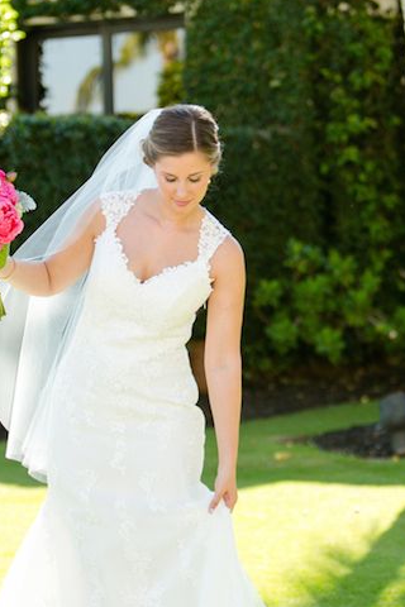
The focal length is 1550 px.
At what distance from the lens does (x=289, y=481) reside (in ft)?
28.3

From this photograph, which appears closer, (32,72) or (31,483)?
(31,483)

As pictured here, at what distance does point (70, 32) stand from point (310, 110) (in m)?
2.39

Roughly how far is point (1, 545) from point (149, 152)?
129 inches

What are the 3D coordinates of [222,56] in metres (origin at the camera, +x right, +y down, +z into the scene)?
(0.16, -1.99, 12.37)

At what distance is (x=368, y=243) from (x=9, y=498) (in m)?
5.13

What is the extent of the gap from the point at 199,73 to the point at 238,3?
0.66 metres

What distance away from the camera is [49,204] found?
10.8 meters

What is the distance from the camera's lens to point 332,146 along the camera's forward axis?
41.2ft

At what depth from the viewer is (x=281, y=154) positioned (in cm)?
1218

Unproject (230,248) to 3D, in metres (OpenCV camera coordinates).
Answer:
(0.09, -0.17, 4.69)

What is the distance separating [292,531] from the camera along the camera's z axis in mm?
7418

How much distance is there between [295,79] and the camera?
12.2m

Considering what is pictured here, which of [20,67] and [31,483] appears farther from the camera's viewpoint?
[20,67]

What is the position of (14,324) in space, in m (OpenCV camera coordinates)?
(-0.64, 0.07, 5.27)

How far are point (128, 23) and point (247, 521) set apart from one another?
6.47 meters

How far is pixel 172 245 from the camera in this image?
4676mm

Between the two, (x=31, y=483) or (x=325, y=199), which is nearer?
(x=31, y=483)

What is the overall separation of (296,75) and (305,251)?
55.6 inches

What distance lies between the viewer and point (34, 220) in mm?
10983

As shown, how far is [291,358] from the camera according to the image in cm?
1246
